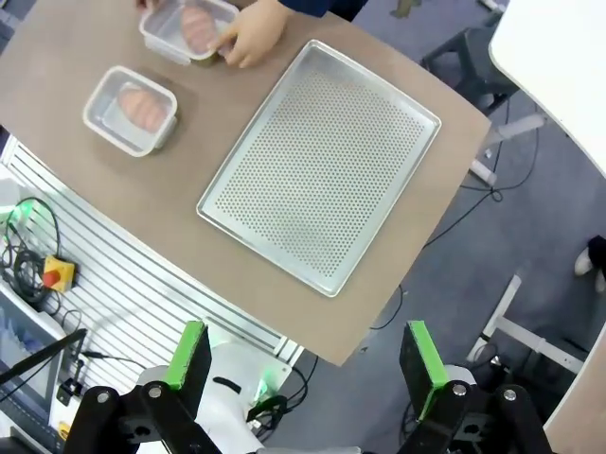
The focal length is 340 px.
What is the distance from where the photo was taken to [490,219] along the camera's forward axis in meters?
1.536

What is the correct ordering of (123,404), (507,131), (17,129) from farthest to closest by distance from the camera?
(507,131)
(17,129)
(123,404)

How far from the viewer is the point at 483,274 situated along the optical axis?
5.096 feet

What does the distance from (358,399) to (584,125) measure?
1554mm

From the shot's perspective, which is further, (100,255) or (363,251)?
(100,255)

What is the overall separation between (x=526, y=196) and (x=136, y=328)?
1820 mm

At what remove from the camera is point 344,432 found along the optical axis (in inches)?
63.70

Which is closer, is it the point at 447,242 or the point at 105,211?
the point at 105,211

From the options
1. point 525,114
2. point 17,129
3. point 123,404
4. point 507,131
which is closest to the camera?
point 123,404

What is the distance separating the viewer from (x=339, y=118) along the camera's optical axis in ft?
2.026

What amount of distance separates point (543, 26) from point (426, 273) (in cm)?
118.8

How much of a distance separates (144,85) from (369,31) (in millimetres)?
1342

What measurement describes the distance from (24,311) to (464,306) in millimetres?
1800

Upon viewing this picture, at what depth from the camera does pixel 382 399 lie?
1.608 metres

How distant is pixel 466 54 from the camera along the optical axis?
109.3cm

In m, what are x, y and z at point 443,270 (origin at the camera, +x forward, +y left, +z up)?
(1.548, -0.671, -0.178)

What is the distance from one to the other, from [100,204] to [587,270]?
2291mm

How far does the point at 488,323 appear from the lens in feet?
5.142

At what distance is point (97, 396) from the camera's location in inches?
3.26

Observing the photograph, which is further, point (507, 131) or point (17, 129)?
point (507, 131)

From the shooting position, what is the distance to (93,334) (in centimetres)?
77.0

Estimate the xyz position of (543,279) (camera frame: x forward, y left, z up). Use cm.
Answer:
(156.7, -133.5, -25.4)

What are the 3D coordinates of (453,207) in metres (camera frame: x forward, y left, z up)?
(1.527, -0.711, 0.125)
